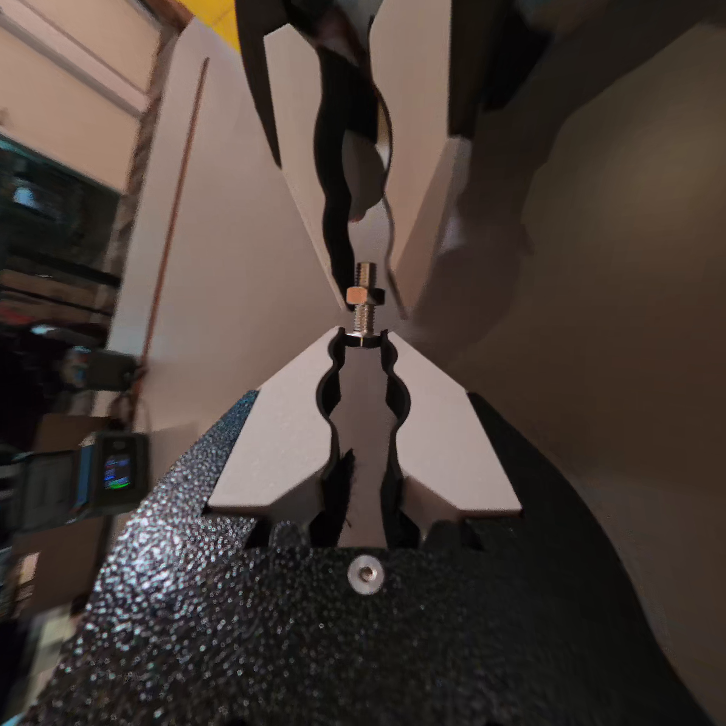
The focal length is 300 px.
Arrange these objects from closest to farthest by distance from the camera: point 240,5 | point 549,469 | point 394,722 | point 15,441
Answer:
point 394,722 → point 549,469 → point 240,5 → point 15,441

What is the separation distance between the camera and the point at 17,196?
2.712 metres

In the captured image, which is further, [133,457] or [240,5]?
[133,457]

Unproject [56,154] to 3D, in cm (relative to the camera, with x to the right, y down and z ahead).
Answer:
(-284.6, -194.2, 283.2)

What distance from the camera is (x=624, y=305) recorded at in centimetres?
11.5

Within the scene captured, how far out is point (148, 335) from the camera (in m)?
0.397

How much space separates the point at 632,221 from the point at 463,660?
153 mm

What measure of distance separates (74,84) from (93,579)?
462.5cm

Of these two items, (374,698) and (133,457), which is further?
(133,457)

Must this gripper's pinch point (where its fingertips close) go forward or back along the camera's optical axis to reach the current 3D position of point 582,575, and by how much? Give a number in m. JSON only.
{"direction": "back", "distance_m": 0.099}

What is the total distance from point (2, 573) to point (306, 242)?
1.823ft

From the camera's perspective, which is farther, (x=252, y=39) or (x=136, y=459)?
(x=136, y=459)

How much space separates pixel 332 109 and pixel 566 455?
0.157m

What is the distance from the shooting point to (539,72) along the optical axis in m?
0.151

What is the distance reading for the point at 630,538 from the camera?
0.337ft

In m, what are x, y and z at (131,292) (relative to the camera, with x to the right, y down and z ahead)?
(-0.356, -0.108, 0.467)

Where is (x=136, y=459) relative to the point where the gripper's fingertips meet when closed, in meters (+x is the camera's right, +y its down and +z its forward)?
(-0.236, 0.116, 0.165)

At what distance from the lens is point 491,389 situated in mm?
138

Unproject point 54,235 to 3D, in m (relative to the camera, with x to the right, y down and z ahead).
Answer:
(-2.934, -1.209, 2.895)

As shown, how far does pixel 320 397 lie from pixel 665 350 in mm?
120

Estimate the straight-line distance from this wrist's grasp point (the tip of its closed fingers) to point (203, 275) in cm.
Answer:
26.2

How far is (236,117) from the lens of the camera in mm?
354

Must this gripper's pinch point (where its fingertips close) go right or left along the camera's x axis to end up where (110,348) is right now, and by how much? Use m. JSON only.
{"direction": "left", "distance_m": 0.394}

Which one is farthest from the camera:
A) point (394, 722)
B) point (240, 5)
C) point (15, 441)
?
point (15, 441)

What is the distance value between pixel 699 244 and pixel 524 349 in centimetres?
6.4

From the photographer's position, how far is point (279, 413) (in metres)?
0.087

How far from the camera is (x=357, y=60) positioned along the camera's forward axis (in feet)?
0.398
